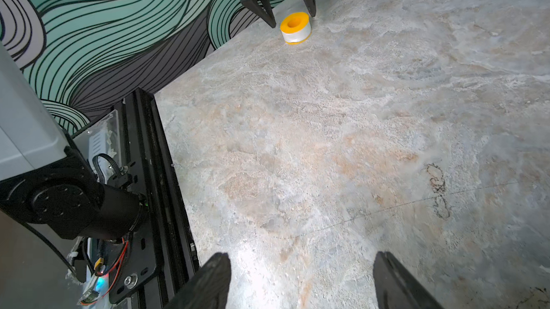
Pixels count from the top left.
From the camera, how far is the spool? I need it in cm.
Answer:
39.2 centimetres
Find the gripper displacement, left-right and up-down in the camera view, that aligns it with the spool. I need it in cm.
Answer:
left by 0.7 centimetres; up by 9.0 centimetres
